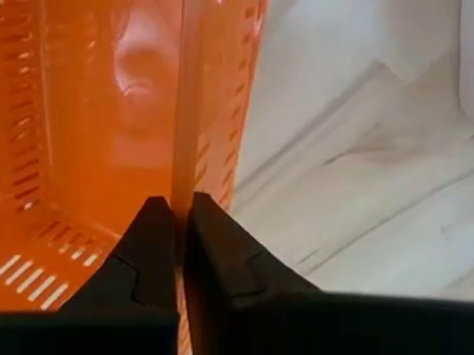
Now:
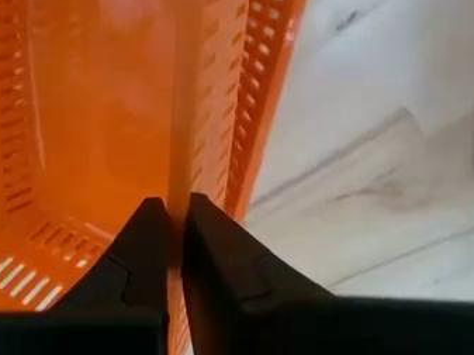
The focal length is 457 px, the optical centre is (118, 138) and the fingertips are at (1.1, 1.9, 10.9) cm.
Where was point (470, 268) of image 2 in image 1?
[473, 212]
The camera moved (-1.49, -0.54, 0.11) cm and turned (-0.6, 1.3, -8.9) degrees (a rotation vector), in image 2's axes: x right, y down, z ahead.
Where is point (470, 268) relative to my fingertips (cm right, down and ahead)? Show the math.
Match in image 1: (473, 212)
Lens distortion: small
Corrected for the turn = (473, 212) rotated by (0.6, -1.3, 8.9) degrees = (441, 258)
Disparity in x = 441 − 470 = -29 px
Pixels from centre = 441 − 118 = 323 px
Depth = (focal length × move right − pixels from centre × move ahead) / disparity = (457 × (-1.49) − 323 × 0.11) / (-29) = (-680.93 − 35.53) / (-29) = -716.46 / (-29) = 24.7 cm
Right of the camera ≈ 19.3 cm
Down from the camera ≈ 7.1 cm
From the fingertips = (right, down, depth) − fingertips = (19.3, 7.1, 24.7) − (1.1, 1.9, 10.9) = (18.2, 5.2, 13.8) cm
Would the fingertips close on that exact spot? no
